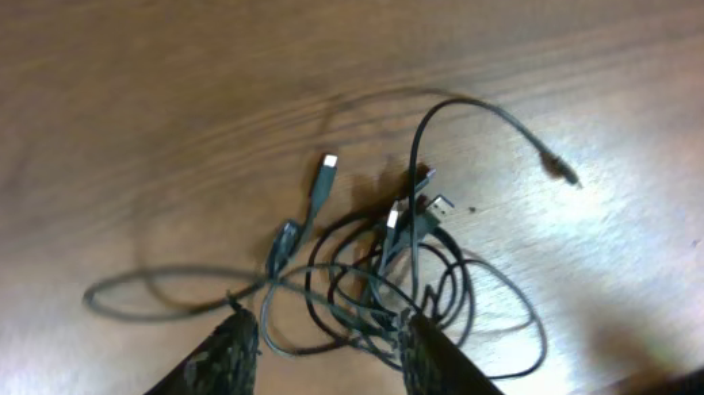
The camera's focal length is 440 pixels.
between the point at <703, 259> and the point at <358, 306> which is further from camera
The point at <703, 259>.
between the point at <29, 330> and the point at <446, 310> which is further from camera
The point at <446, 310>.
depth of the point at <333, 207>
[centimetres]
28.1 cm.
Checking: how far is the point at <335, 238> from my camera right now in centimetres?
28.8 cm.
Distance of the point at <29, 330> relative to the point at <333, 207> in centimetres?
19.7 cm.
